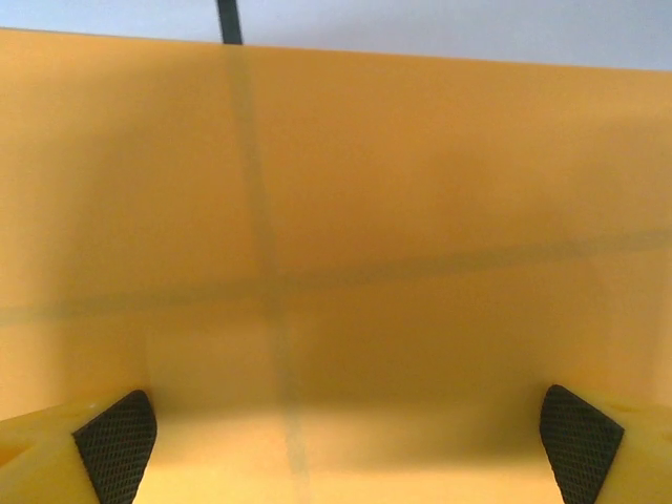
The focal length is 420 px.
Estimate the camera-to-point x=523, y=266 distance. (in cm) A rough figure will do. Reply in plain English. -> Point x=523, y=266 sits about 9 cm away.
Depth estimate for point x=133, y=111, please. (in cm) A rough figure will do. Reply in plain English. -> I'd estimate 8 cm.
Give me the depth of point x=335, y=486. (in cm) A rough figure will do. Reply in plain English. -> It's roughly 10 cm from the lens.
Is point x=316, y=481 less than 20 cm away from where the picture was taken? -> yep
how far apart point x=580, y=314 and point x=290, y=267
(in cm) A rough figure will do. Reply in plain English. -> approx 6 cm
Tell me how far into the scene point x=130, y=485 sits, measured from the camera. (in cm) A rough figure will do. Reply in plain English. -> It's 9 cm away.
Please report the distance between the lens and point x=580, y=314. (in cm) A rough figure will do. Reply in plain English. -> That's 9 cm.
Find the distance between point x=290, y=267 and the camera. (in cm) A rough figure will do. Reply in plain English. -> Roughly 9 cm.
